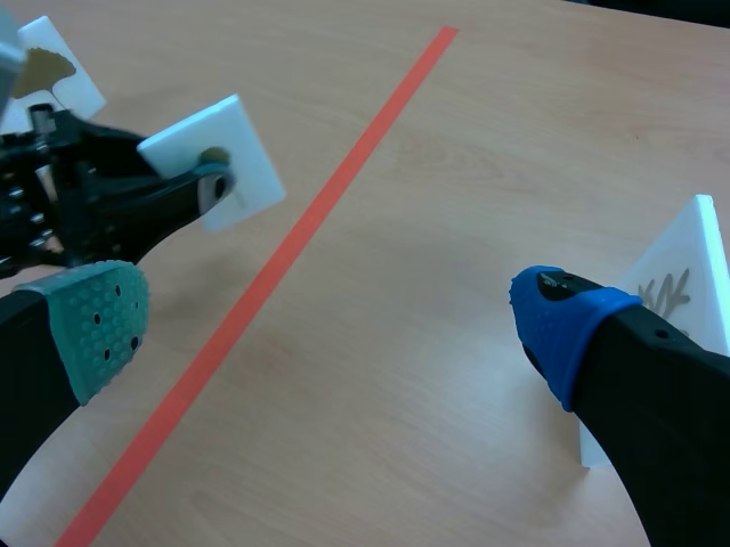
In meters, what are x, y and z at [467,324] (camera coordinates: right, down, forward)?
(0.071, 0.039, 0.332)

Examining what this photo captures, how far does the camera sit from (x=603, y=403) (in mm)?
84

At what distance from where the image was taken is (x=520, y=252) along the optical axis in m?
0.360

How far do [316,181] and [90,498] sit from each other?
0.296 m

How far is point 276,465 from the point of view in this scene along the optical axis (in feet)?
0.957

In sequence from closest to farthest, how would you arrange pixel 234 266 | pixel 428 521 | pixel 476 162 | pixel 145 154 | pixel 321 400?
pixel 145 154 → pixel 428 521 → pixel 321 400 → pixel 234 266 → pixel 476 162

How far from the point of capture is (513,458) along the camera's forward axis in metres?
0.284

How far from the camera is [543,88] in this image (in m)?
0.456

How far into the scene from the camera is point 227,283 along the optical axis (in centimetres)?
36.6

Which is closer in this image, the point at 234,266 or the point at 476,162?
the point at 234,266

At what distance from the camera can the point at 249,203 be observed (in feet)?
0.923

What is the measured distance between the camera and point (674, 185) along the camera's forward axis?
0.381 m

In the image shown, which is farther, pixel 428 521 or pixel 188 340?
pixel 188 340

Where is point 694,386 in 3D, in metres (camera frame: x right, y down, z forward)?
(0.046, 0.017, 0.063)

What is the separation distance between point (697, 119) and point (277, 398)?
0.454 meters

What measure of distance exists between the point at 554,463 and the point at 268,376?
20.1cm

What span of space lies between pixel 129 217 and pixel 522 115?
36.9cm

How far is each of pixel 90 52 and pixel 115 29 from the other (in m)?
0.053

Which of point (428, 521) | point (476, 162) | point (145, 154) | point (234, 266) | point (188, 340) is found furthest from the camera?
point (476, 162)

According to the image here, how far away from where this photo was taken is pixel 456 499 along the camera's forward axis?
0.899ft

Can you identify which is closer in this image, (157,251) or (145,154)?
(145,154)

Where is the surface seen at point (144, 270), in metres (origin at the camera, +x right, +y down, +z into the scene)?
(-0.194, -0.001, 0.379)

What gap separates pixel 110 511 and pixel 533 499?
0.269 m
